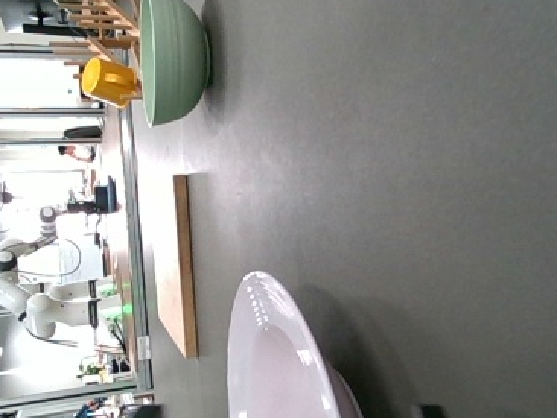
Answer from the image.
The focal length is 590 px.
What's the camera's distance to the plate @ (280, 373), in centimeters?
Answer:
Depth: 37 centimeters.
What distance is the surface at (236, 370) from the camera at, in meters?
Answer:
0.40 meters or so.
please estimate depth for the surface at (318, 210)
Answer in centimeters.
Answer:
Around 33 centimeters.
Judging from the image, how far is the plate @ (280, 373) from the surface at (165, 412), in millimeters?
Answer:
About 897 millimeters, straight-line.
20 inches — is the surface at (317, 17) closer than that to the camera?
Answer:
yes
